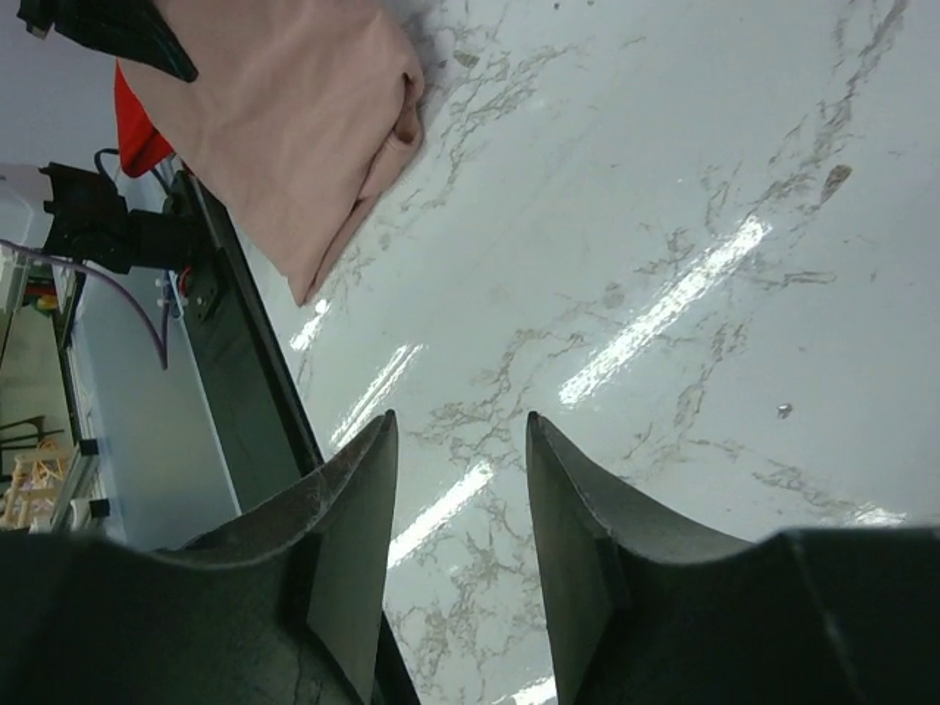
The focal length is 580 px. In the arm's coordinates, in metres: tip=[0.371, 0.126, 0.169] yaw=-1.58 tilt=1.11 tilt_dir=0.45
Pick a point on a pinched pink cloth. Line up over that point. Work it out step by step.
Pinched pink cloth: at (295, 124)
Spot straight below the gripper: (687, 413)
Error right in the image ≈ -0.282 m
Error up in the image ≈ 0.218 m
Image right, in the arm's axes = (cos(yaw), sin(yaw)) = (cos(-1.58), sin(-1.58)) = (-0.009, -1.000)
Image up, in the arm's axes = (-sin(yaw), cos(yaw)) = (1.000, -0.009)
Move = error right * image right + error up * image up = -0.282 * (-0.009, -1.000) + 0.218 * (1.000, -0.009) = (0.221, 0.280) m
Target = tip + move = (0.371, 0.126) + (0.221, 0.280) = (0.592, 0.406) m
Distance to move = sqrt(0.221^2 + 0.280^2) = 0.357 m
Lined up already (within 0.02 m)? 0.357 >= 0.02, so no
